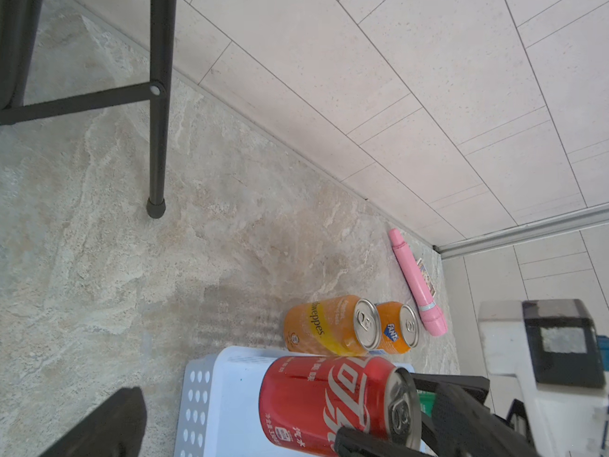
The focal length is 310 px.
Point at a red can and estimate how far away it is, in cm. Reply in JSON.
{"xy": [335, 405], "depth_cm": 22.0}
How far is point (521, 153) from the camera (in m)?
0.56
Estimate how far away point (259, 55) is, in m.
0.41
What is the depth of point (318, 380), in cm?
23.6
